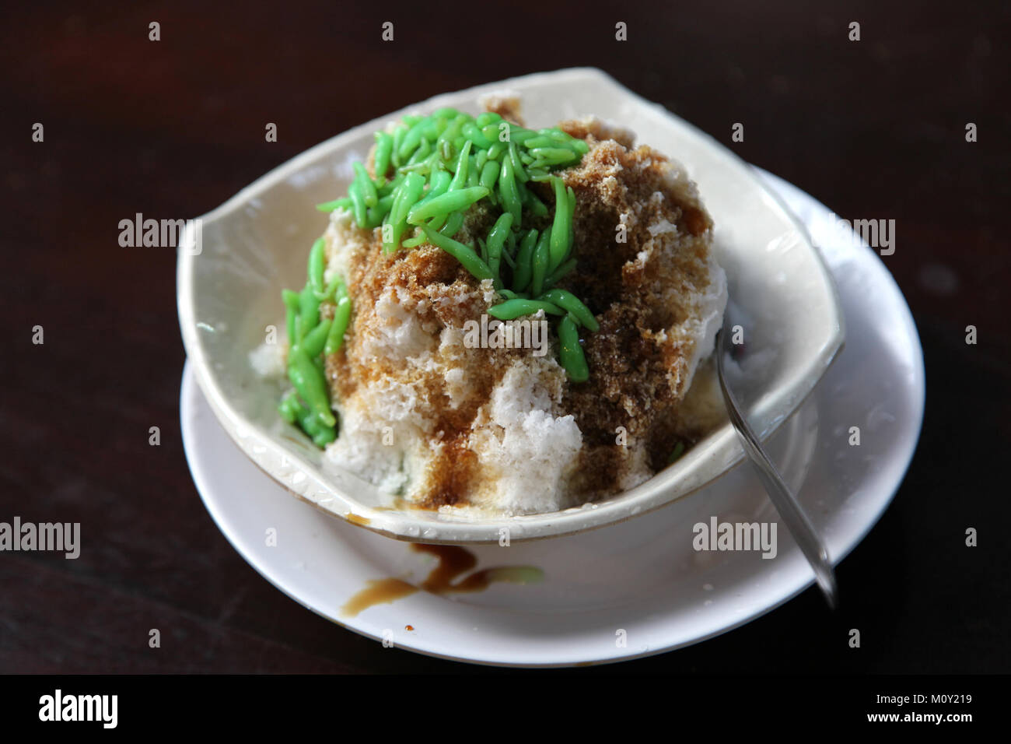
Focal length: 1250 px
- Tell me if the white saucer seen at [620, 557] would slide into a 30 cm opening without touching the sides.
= Yes.
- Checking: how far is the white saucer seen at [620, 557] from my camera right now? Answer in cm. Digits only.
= 31.5
